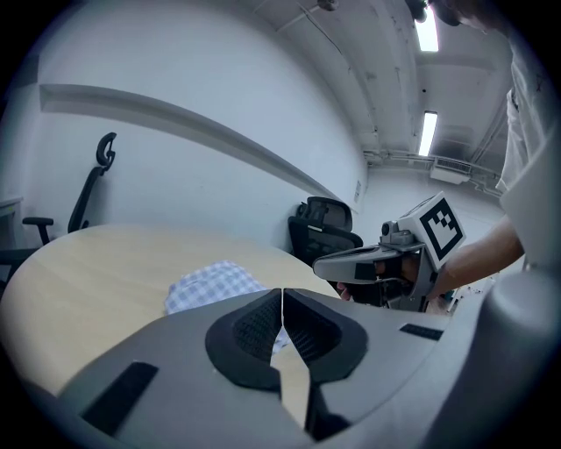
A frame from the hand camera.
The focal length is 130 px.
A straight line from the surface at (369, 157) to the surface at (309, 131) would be 9.3 feet long.
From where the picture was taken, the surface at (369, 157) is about 10.4 feet away.
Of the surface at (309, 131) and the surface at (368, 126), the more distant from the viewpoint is the surface at (368, 126).
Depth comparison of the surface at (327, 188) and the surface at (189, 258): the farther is the surface at (327, 188).
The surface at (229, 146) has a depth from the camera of 3.3 feet.
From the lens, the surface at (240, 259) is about 1.6 feet away.
